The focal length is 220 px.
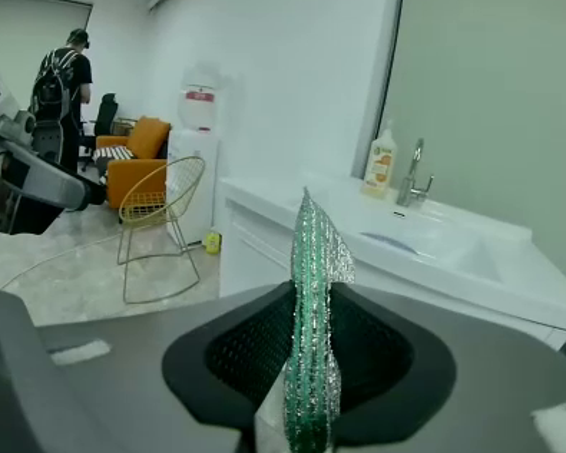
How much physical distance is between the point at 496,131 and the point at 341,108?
664 millimetres

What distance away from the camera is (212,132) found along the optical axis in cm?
145.7

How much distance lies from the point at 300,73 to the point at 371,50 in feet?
1.269

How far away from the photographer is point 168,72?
195.2 cm

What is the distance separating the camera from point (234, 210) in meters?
0.693

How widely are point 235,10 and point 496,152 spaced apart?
1.886m

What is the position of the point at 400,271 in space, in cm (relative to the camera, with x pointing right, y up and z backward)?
(21.9, -9.4, -37.9)

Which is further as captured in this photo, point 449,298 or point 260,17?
point 260,17

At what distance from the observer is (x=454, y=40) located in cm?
50.9

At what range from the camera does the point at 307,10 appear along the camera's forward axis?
790 mm

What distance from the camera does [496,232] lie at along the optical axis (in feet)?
1.793

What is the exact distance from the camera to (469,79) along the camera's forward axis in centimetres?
53.4

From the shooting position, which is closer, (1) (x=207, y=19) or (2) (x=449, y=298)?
(2) (x=449, y=298)

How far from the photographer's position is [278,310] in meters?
0.097

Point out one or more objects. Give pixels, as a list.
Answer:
- person [65,92]
- plate [396,244]

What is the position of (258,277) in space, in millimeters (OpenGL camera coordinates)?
(-78, -161, -700)

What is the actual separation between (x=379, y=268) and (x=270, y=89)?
111.2cm

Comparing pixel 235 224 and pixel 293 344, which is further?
pixel 235 224
